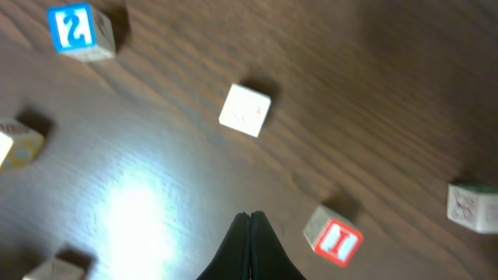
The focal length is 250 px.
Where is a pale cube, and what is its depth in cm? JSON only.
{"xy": [21, 141], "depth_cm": 18.6}
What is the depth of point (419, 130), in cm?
21.8
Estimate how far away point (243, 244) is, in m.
0.070
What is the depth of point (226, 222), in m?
0.219
